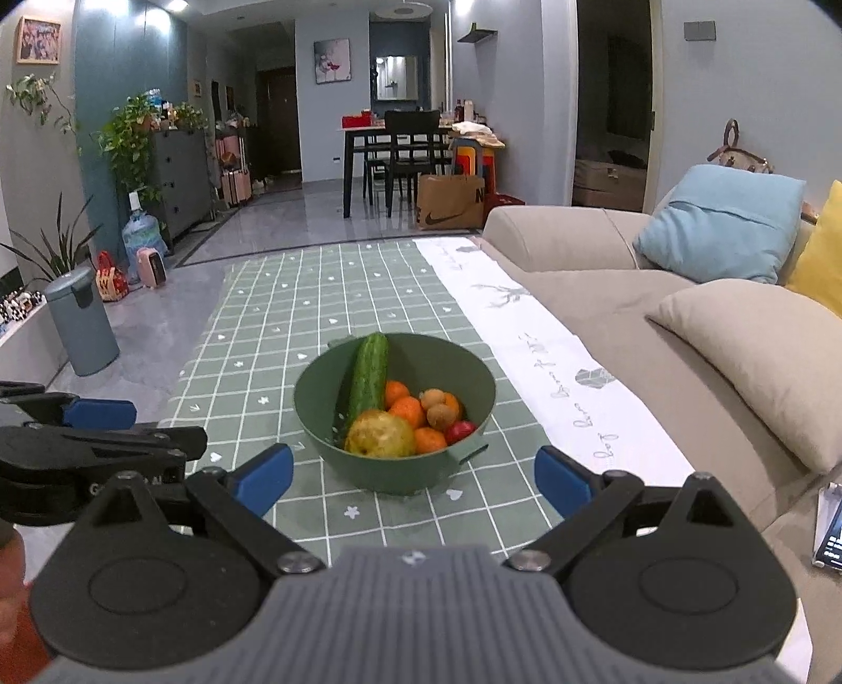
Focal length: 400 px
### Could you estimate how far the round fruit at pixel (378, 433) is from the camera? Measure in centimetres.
31.7

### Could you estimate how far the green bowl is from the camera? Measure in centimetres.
45.6

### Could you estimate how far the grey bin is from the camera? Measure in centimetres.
116.0

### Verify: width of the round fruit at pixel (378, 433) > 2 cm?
Yep

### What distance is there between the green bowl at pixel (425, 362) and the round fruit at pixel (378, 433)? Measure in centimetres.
15.5

